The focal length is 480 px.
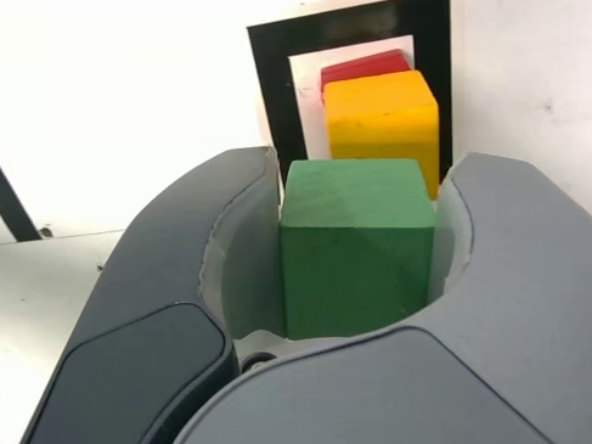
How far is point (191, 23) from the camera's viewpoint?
22.9cm

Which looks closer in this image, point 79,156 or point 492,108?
point 492,108

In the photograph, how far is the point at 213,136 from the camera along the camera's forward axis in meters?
0.264

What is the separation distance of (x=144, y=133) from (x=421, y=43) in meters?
0.157

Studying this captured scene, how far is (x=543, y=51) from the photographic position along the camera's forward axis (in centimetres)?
23.1

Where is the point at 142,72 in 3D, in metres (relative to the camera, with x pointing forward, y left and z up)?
(0.244, 0.081, 0.079)

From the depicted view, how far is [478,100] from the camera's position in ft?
0.808

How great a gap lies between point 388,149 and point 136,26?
145mm

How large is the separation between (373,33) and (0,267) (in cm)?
29.7

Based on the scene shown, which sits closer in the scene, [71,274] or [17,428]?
[71,274]

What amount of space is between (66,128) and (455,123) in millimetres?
218

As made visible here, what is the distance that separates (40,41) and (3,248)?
0.157 metres

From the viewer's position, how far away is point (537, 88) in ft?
0.791

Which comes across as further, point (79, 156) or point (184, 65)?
point (79, 156)

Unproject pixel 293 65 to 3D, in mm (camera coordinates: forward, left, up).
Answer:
(239, 1, 80)

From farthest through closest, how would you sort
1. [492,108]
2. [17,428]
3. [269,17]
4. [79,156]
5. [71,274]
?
1. [17,428]
2. [71,274]
3. [79,156]
4. [492,108]
5. [269,17]

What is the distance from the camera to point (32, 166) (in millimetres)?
281

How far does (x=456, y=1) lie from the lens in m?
0.219

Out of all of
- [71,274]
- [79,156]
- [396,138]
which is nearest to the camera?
[396,138]

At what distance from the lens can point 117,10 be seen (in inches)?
8.91

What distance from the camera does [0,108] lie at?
26.0cm

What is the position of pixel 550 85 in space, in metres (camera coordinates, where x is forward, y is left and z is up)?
(0.240, -0.129, 0.069)

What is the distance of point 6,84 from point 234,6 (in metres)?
0.136
